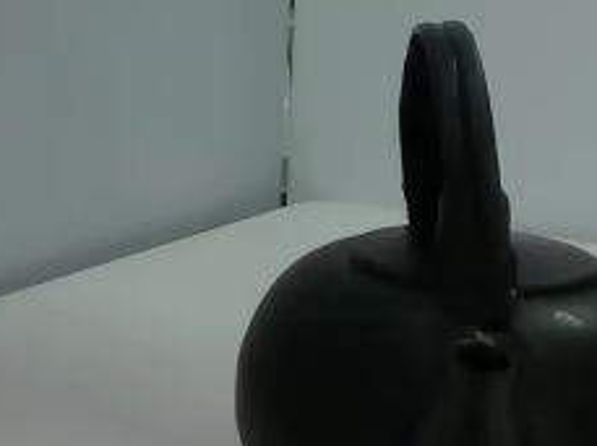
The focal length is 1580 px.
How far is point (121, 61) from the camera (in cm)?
80.3
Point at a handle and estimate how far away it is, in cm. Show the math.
Location: (449, 149)
Edge pixels: (431, 25), (472, 309)
Apparent size = √((472 - 431)² + (309 - 25)²) = 287 px
Actual size ≈ 7.9 cm
Distance from the camera = focal length · actual size / apparent size = 1580 · 7.9 / 287 = 43.5 cm
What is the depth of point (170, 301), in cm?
73.2
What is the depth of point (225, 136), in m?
0.895
